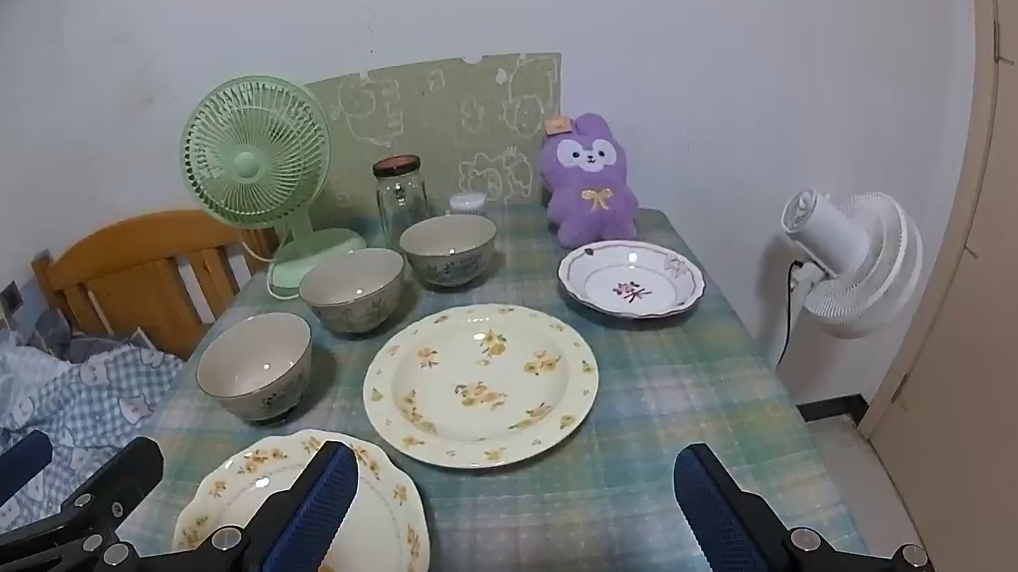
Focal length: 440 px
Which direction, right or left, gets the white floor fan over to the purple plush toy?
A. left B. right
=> A. left
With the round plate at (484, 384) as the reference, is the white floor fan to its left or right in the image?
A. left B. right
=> B. right
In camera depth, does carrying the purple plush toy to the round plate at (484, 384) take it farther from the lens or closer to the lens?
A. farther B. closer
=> B. closer
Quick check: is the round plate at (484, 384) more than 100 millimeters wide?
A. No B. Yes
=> B. Yes
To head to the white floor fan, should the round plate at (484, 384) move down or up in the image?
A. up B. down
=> A. up
